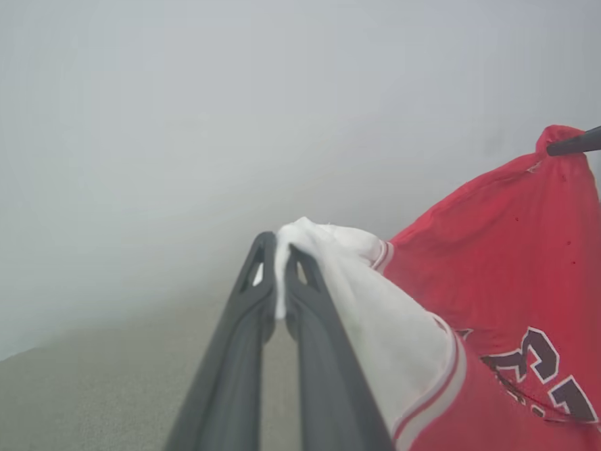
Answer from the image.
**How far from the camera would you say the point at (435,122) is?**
722 mm

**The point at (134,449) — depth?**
317 mm

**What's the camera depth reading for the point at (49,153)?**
542 mm

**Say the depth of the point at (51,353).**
452 mm

